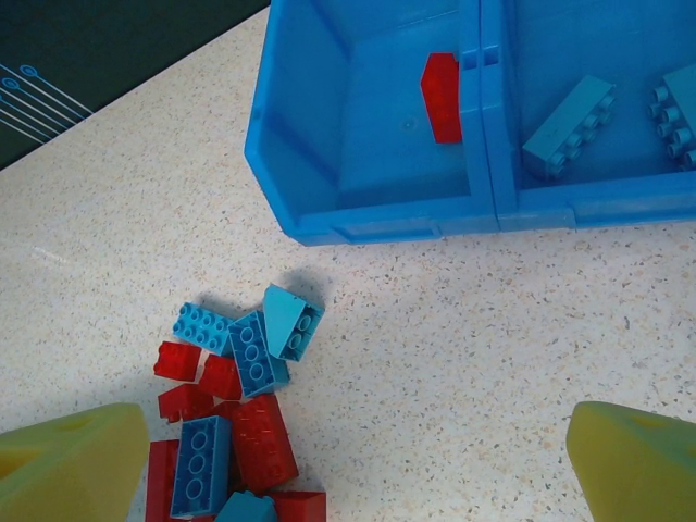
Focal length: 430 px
(1) How far away does the tabletop at 457,359 sit from the point where this was shot?
Solution: about 294 mm
(2) Can you tell how far the tray at 370,223 is from the camera?
Solution: about 293 mm
(3) i need the depth for the single red brick at 440,98
Solution: about 327 mm
(4) In three-dimensional space, how far apart are the surface at 257,461 and the surface at 291,429?
Solution: about 34 mm
(5) Camera distance of the surface at 372,326?
Solution: about 328 mm
